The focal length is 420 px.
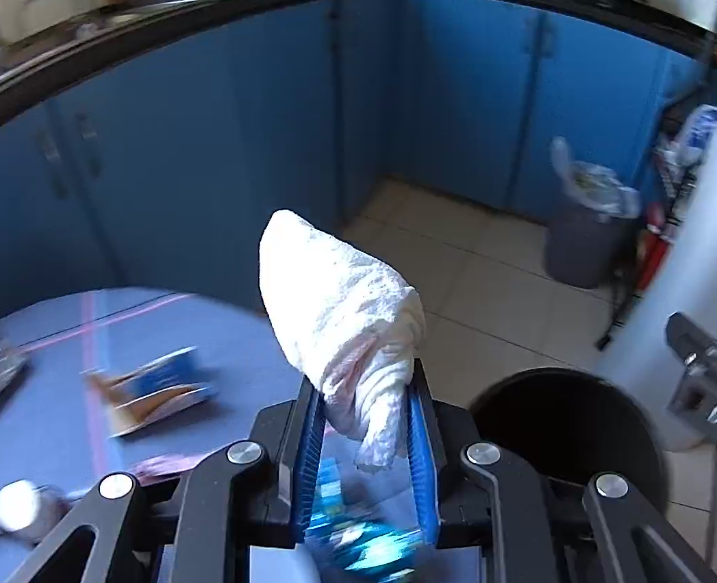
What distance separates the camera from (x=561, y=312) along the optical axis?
3.708ft

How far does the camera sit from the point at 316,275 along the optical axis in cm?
11.5

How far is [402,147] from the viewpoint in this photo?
4.771ft

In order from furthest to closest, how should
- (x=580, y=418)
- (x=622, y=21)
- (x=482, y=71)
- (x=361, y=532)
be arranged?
(x=482, y=71) → (x=622, y=21) → (x=580, y=418) → (x=361, y=532)

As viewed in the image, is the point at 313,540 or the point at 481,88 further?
the point at 481,88

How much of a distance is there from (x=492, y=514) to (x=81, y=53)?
2.096 ft

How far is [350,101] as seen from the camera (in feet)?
3.600

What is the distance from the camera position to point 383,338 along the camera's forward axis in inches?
4.21

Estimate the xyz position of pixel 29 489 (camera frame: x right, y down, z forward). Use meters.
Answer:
(-0.177, 0.109, 0.157)

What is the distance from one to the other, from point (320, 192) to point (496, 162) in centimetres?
60.3

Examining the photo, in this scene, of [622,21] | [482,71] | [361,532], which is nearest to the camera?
[361,532]

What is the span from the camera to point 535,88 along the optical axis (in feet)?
3.524

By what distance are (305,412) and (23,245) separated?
0.570m

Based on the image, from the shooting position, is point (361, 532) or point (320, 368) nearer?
point (320, 368)

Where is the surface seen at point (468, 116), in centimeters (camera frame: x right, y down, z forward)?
(35.2, -55.9, 124.7)

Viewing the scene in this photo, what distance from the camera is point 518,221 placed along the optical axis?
55.95 inches

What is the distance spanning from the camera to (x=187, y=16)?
53.8cm

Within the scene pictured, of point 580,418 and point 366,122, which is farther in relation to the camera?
point 366,122

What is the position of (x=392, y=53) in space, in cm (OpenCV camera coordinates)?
(10.9, -76.1, 119.9)

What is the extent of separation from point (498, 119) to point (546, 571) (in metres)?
1.353

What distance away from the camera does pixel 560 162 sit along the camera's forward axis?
1012 millimetres

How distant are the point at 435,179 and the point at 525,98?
46.3 centimetres

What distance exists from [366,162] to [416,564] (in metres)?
1.265
